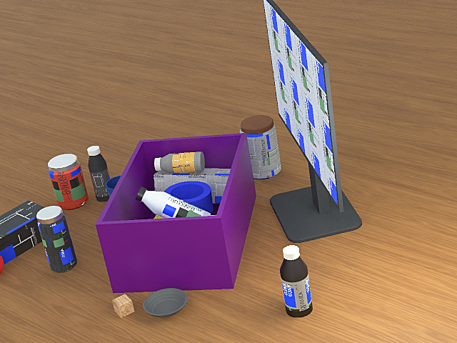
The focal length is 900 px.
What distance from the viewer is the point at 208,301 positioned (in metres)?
1.816

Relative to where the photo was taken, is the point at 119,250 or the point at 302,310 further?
the point at 119,250

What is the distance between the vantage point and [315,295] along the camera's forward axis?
1778 mm

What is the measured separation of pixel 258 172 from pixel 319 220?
0.274 m

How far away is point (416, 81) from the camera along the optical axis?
2.626 meters

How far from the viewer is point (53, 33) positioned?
11.769ft

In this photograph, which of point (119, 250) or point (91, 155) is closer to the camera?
point (119, 250)

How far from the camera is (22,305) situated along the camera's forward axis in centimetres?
190.5

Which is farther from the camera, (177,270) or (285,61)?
(285,61)

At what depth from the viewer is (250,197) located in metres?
2.090

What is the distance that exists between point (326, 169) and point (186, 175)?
1.329 ft

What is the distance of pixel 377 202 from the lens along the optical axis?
2.057 metres

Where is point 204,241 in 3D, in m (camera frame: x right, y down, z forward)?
(-0.048, 0.139, 1.795)

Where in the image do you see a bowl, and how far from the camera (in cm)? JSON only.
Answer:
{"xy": [165, 302], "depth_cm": 182.8}

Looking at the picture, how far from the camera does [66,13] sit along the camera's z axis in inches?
150.16

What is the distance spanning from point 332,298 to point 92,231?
65.8 centimetres

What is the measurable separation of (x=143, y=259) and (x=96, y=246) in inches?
10.61

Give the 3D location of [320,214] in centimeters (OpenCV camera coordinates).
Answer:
(20.7, 9.6, 202.8)

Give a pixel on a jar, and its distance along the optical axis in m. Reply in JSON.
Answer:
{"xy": [262, 146], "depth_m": 2.190}
